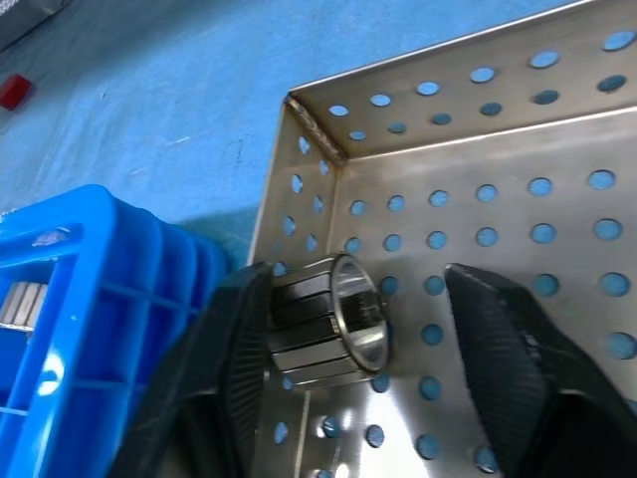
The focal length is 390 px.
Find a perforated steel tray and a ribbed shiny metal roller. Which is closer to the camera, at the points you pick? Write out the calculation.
Perforated steel tray: at (503, 171), depth ~ 12.3 cm
Ribbed shiny metal roller: at (328, 324), depth ~ 10.0 cm
Depths: 10.0 < 12.3
Closer to the camera: ribbed shiny metal roller
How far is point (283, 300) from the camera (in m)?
0.107
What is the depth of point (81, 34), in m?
0.378
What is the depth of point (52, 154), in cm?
31.4
